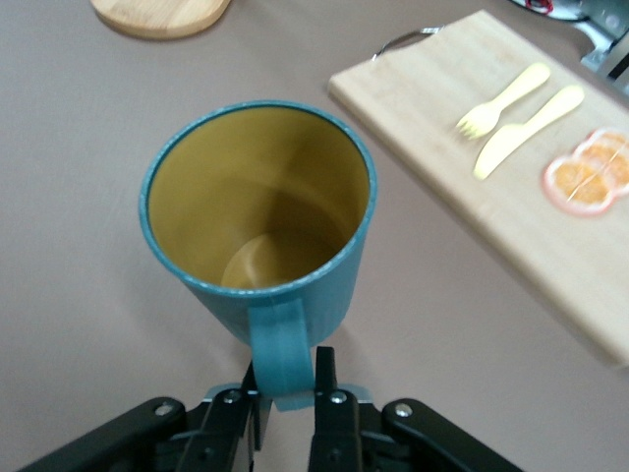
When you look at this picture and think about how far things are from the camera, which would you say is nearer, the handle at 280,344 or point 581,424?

It looks like the handle at 280,344 is nearer.

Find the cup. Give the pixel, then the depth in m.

260,206, 0.20 m

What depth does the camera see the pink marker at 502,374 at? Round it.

I don't see any pink marker in this image.

